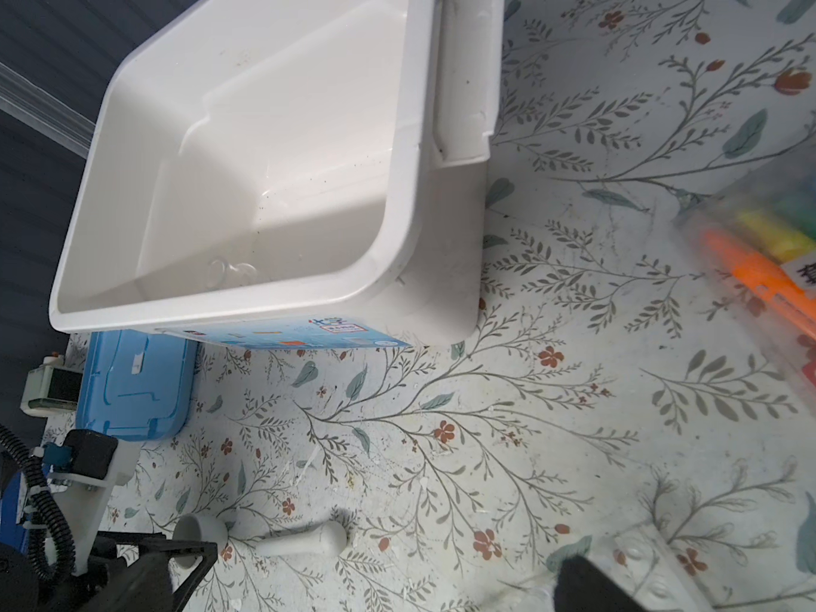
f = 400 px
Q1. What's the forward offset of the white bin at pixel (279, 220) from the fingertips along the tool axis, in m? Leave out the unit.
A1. 0.415

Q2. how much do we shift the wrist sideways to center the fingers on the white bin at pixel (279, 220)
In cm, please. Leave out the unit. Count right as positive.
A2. -9.1

